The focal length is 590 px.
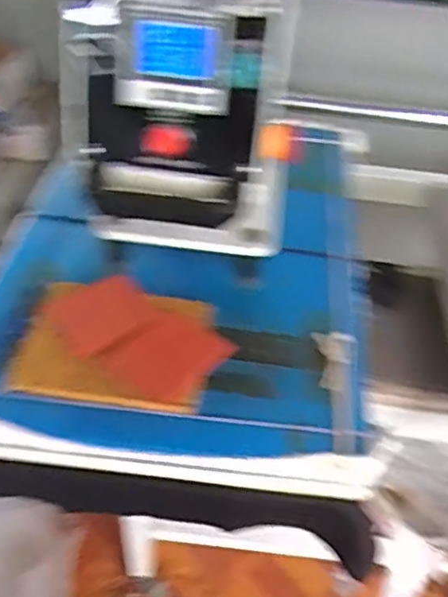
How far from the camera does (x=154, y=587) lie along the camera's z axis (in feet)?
4.476

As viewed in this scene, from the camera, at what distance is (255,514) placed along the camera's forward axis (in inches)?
23.90

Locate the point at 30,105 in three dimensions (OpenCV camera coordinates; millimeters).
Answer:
(-413, -413, 1274)

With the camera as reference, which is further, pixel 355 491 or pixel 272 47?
pixel 355 491

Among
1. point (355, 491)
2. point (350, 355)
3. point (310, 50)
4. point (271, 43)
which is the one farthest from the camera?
point (310, 50)

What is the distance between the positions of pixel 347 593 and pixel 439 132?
3.560 feet

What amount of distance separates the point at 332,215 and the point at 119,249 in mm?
321

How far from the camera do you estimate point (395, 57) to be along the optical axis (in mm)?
1204

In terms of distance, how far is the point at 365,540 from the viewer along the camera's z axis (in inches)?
23.57

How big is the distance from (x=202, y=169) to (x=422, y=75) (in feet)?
3.116

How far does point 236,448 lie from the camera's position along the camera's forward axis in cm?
53.3

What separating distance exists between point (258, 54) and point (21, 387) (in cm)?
36.5

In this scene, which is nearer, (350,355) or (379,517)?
(350,355)

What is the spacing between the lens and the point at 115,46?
45.1cm

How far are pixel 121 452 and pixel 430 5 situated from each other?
104.3 centimetres

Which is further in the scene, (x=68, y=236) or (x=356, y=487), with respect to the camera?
(x=68, y=236)

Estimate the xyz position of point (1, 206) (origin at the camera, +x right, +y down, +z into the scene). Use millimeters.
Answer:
(-419, -174, 1128)

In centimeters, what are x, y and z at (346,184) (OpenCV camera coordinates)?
(20.6, -19.2, 98.7)

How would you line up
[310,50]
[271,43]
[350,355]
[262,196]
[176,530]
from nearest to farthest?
[271,43] < [262,196] < [350,355] < [310,50] < [176,530]

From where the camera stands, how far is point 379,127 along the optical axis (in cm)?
114.9

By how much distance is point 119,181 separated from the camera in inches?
20.02

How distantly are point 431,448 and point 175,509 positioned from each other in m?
0.870

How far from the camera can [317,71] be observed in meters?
1.179
